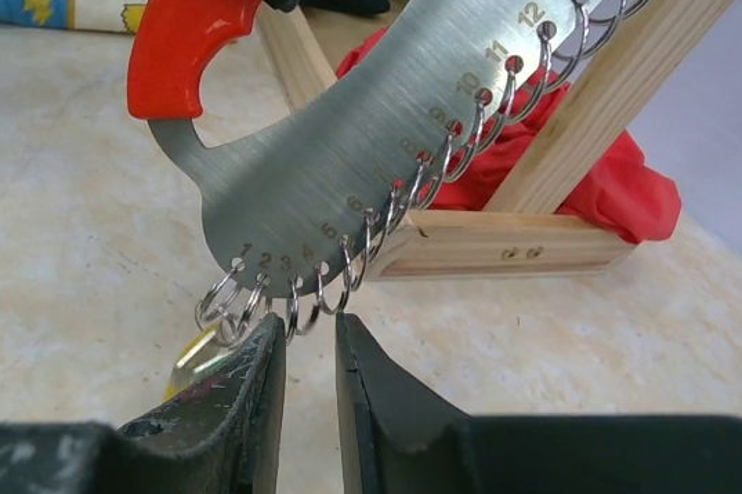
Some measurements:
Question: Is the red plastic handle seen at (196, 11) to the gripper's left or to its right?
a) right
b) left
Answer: b

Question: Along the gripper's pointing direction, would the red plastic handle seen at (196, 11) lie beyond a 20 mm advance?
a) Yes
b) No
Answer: a

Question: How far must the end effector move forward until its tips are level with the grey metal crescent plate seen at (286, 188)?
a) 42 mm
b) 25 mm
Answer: b

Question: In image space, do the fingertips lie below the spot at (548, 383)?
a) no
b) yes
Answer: a

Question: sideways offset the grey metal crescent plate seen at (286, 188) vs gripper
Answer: 7 mm to the left.

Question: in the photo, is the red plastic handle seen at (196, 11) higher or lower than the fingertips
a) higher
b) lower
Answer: a

